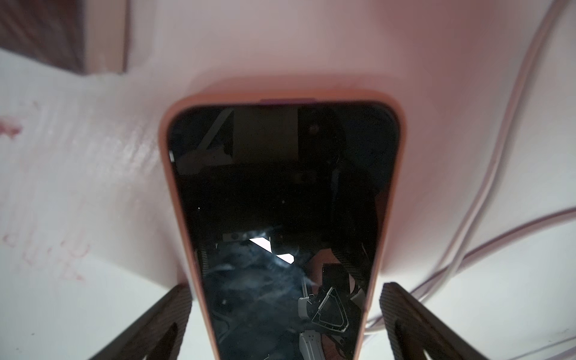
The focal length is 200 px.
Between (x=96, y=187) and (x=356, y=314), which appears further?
(x=356, y=314)

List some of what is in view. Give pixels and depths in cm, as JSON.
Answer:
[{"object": "phone", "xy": [284, 187], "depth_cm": 7.5}]

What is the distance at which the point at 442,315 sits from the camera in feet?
0.410

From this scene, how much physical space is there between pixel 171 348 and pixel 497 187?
0.153 meters

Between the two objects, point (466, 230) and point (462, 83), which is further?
point (466, 230)

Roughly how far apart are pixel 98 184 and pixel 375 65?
0.339 feet

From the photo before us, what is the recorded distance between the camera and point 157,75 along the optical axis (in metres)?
0.061

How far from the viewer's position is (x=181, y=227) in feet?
0.254

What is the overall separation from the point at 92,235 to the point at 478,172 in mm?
161

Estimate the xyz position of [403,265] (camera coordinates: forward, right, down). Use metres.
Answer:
(0.104, 0.061, 0.042)

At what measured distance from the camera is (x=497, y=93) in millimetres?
73

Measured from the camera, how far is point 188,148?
0.068m

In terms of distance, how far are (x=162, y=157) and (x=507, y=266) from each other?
0.179 meters

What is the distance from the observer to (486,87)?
0.071 meters

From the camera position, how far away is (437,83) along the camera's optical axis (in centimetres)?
6.9

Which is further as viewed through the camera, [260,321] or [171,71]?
[260,321]

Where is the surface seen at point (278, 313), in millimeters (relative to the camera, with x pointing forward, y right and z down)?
(93, -4, 59)

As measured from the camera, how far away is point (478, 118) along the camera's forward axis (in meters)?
0.076
